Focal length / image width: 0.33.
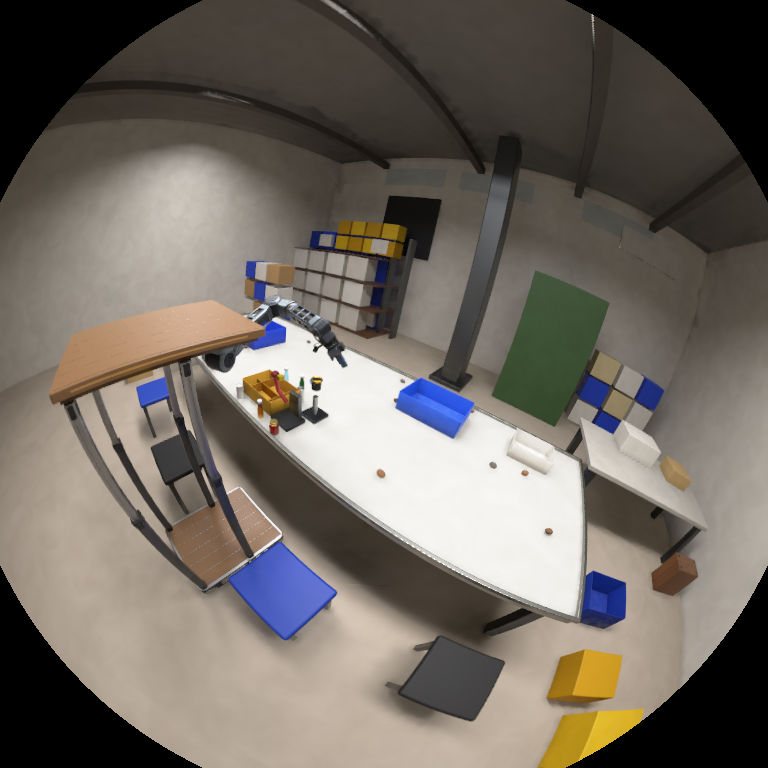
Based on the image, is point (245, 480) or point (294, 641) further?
point (245, 480)

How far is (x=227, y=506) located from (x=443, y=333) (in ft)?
18.82

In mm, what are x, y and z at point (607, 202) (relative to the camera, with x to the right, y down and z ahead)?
(4538, -3685, 2793)

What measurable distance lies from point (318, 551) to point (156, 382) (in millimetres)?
2410

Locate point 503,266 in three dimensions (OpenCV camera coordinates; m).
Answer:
(2.551, -2.508, 4.659)

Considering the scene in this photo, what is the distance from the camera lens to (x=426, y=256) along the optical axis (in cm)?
549.2

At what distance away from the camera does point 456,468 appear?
1.51 meters

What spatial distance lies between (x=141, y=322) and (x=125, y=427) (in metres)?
2.44

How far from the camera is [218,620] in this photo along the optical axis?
2.779 feet

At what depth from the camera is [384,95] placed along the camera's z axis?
2.17 meters

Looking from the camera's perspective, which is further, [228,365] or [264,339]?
[264,339]

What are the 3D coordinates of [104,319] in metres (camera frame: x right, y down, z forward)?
(-5.652, -1.304, 2.802)

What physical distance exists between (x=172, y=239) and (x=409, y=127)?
5325mm

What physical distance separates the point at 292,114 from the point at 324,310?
4784 millimetres

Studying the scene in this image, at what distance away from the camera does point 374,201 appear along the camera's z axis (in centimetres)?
573.6

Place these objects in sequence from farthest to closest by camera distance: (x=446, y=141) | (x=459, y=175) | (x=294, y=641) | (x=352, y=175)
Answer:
(x=352, y=175) → (x=459, y=175) → (x=446, y=141) → (x=294, y=641)

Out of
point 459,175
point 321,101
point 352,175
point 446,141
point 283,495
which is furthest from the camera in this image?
point 352,175

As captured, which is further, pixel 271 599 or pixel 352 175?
pixel 352 175

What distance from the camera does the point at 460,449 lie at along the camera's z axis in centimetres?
168.8

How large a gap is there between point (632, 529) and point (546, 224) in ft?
18.24

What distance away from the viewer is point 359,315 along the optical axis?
577.1 centimetres

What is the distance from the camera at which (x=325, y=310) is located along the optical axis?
246.37 inches

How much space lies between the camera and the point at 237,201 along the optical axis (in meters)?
4.21
